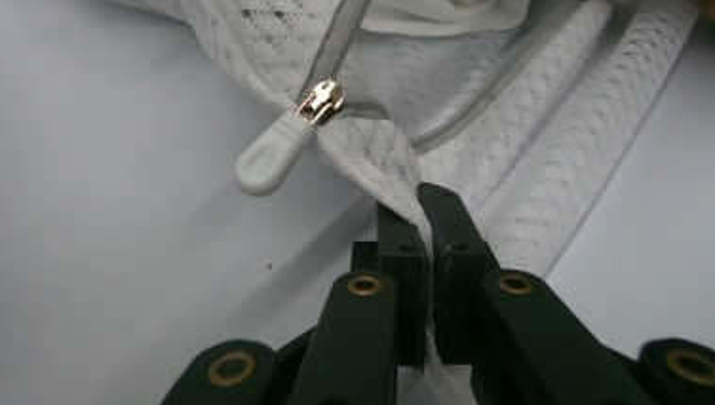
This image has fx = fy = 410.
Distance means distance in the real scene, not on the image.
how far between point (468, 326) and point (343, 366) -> 32 mm.
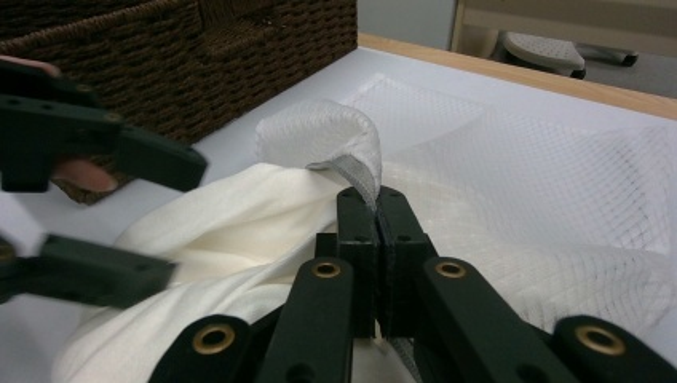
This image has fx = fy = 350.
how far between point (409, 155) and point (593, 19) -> 1245 mm.
